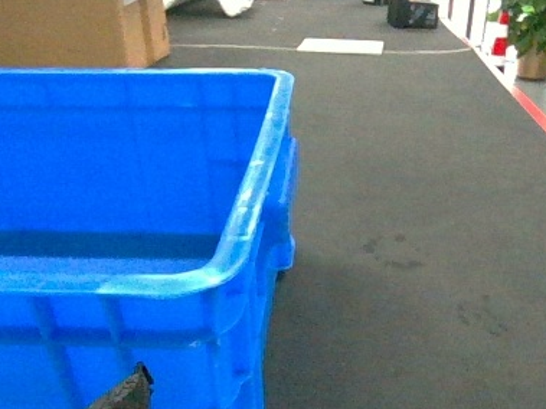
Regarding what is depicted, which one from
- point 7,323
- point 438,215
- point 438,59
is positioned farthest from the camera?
point 438,59

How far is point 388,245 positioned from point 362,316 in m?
0.13

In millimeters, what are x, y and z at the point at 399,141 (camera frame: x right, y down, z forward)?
(194, -95, 878)

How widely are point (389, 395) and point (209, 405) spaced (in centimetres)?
17.2

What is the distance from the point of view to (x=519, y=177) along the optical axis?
750mm

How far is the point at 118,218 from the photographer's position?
57.8 cm

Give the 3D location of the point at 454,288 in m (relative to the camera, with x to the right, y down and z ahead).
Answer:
(0.165, 0.077, 0.508)

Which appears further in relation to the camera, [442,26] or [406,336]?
[442,26]

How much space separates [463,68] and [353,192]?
74.0 centimetres

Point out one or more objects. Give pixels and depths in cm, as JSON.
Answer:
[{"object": "white flat sheet", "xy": [342, 43], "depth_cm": 156.3}]

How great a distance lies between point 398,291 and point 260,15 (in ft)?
5.54

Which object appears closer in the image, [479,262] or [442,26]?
[479,262]

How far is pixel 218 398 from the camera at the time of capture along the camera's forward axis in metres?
0.26

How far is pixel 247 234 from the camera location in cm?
26.1

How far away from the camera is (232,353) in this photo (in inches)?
10.50

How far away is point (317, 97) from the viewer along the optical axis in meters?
1.09

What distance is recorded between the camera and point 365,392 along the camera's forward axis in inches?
15.41

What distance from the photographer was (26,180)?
57.2cm
